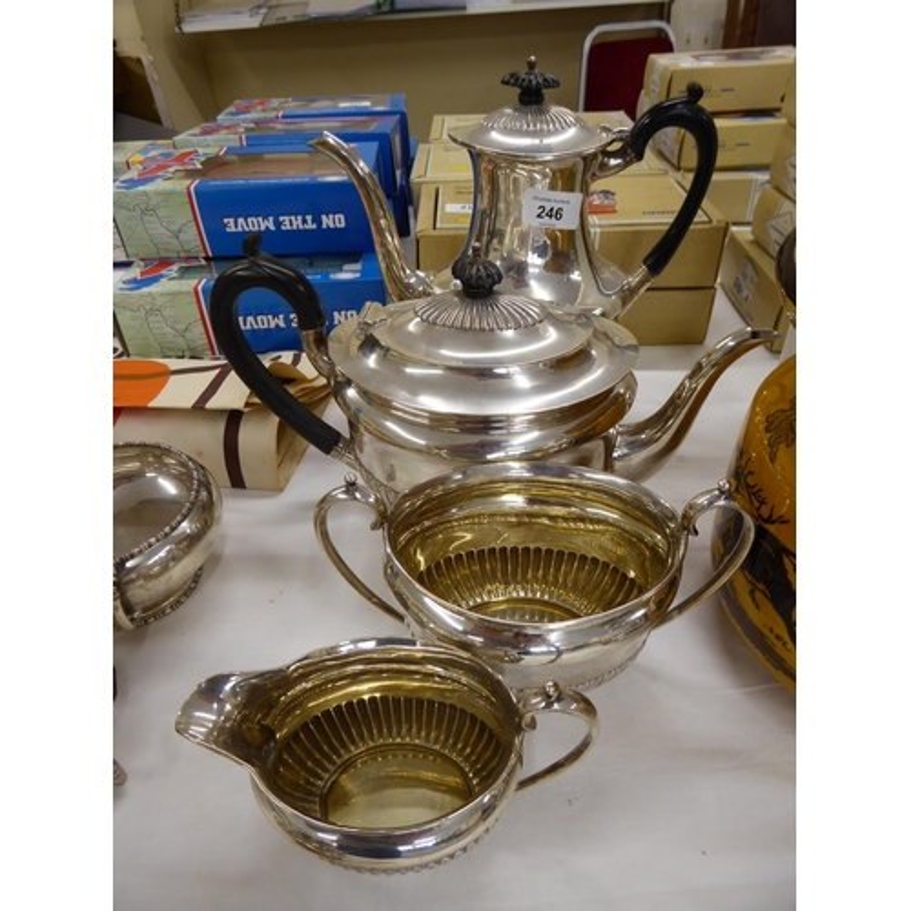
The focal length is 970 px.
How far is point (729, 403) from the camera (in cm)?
61.4
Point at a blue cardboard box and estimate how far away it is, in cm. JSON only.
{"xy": [266, 319], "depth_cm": 65.0}
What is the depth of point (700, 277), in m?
0.646
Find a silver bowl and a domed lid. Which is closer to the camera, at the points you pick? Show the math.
Silver bowl: at (159, 529), depth ≈ 49.9 cm
Domed lid: at (481, 350), depth ≈ 43.2 cm
Compare the depths: 43.2 < 49.9
Closer: domed lid
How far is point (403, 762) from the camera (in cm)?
41.1
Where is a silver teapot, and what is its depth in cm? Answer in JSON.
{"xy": [467, 378], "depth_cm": 42.8}
